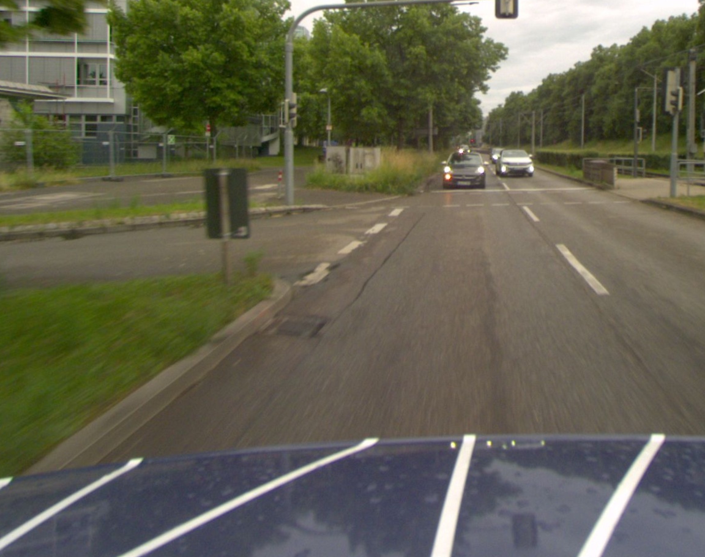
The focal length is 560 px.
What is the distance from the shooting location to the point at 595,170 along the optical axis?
69.1 ft

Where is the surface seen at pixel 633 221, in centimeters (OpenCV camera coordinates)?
(604, -109, 1111)

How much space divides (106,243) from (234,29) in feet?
72.0

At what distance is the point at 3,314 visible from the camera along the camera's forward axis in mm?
5753

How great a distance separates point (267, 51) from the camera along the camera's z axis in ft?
105

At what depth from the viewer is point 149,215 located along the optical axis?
44.2ft

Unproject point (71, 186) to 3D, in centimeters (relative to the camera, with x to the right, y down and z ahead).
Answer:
(-972, -348, 2221)

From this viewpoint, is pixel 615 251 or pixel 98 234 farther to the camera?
pixel 98 234

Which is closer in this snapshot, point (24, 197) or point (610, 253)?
point (610, 253)

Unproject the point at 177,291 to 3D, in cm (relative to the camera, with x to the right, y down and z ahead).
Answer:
(-174, 7, 652)

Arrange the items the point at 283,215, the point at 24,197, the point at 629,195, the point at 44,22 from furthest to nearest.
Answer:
the point at 24,197 → the point at 629,195 → the point at 283,215 → the point at 44,22

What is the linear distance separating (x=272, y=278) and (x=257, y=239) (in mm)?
3919

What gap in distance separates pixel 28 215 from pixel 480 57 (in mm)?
20028

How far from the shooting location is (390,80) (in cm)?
2415

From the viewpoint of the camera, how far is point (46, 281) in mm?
8800

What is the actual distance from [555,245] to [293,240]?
200 inches

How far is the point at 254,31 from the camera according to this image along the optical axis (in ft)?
100

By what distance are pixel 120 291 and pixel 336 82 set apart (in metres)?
19.4

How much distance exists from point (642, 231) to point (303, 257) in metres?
6.29

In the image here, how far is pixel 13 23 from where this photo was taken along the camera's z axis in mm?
6021

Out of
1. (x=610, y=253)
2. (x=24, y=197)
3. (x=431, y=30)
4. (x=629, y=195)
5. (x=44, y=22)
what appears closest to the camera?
(x=44, y=22)

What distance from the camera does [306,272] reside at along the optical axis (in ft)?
27.2

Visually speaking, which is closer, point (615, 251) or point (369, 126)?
point (615, 251)
